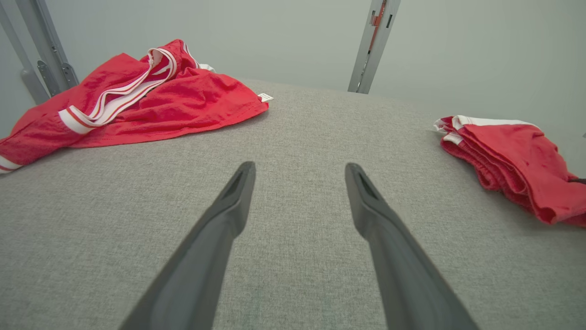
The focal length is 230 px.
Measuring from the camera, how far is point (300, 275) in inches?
6.59

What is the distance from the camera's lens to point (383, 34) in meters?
0.67

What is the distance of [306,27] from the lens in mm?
659

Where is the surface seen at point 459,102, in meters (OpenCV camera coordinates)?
(0.594, -0.197, 0.783)

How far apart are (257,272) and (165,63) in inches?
11.65

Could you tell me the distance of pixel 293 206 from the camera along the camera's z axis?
209mm

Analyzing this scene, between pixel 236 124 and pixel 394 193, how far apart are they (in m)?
0.21

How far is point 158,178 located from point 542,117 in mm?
1258

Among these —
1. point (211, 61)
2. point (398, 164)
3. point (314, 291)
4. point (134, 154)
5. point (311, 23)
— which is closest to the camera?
point (314, 291)

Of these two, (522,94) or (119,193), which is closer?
(119,193)

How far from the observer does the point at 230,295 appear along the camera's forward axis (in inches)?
6.04

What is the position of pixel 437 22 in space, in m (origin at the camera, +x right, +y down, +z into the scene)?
(0.426, -0.398, 0.639)

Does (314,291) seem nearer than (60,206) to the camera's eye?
Yes

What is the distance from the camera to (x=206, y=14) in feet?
2.12

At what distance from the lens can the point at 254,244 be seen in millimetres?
179

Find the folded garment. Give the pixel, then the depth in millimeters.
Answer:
(512, 155), 242 millimeters

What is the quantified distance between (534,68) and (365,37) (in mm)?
596

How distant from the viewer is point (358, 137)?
30.4 centimetres
